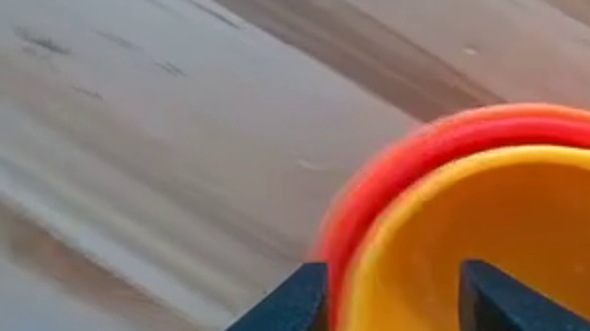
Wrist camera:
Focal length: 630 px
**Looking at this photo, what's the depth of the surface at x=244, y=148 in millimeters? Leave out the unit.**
186

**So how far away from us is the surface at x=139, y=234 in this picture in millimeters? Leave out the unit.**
197

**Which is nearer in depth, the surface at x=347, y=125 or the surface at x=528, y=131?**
surface at x=528, y=131

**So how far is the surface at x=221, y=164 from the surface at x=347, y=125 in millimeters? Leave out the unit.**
39

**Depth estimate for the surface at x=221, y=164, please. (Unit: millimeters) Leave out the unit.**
188

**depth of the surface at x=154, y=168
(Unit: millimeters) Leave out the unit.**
193

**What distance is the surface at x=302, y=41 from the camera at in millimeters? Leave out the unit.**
178

